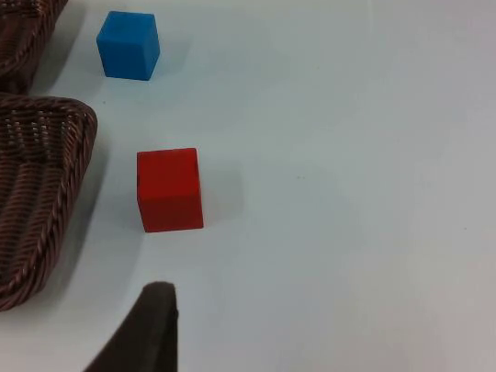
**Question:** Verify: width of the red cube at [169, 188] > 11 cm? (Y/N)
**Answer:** N

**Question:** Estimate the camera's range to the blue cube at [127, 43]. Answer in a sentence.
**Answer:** The distance between the lens and the blue cube at [127, 43] is 55.7 cm.

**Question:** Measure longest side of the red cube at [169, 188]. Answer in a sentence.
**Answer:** At full length, the red cube at [169, 188] measures close to 6.8 cm.

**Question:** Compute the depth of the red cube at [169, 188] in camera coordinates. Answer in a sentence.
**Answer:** Seen from the camera, the red cube at [169, 188] lies at a depth of 43.4 cm.

